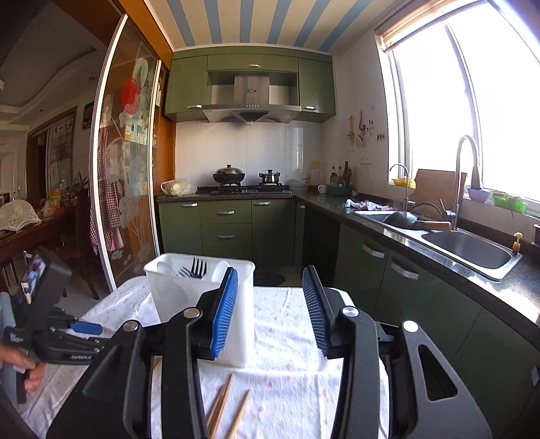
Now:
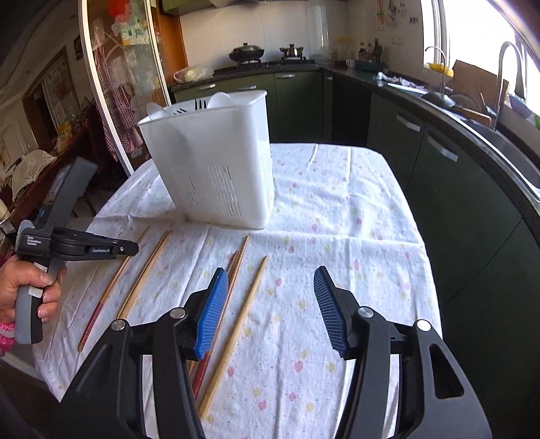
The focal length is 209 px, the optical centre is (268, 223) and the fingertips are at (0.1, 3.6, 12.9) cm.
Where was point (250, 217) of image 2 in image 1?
[235, 359]
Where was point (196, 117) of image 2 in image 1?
[199, 282]
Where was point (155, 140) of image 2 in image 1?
[160, 291]
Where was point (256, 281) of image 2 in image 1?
[242, 408]
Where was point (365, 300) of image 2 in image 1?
[333, 417]
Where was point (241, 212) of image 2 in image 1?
[228, 356]
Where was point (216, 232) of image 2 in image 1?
[205, 367]
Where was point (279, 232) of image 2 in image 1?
[259, 371]
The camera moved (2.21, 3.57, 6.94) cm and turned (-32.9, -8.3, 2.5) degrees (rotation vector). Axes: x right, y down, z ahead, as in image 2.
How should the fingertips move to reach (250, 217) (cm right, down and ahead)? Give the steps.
Match in image 1: (235, 359)
Lens distortion: too large to triangulate
Depth: about 25.5 cm
Right of the camera = (x - centre x) * depth / focal length = (250 - 268) * 25.5 / 209 = -2.2 cm
Down from the camera = (y - centre y) * depth / focal length = (217 - 223) * 25.5 / 209 = -0.7 cm
From the fingertips = (right, down, depth) - fingertips = (-2.2, -0.7, 25.5) - (0.1, 3.6, 12.9) = (-2.3, -4.3, 12.6) cm
If I closed now, would that point be between the fingertips? no
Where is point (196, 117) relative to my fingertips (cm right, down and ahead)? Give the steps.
Match in image 1: (199, 282)
Lens distortion: too large to triangulate
Depth: about 16.5 cm
Right of the camera: about -6.6 cm
Down from the camera: about -9.7 cm
From the fingertips = (right, down, depth) - fingertips = (-6.6, -9.7, 16.5) - (0.1, 3.6, 12.9) = (-6.7, -13.3, 3.6) cm
If I closed now, would that point be between the fingertips? no
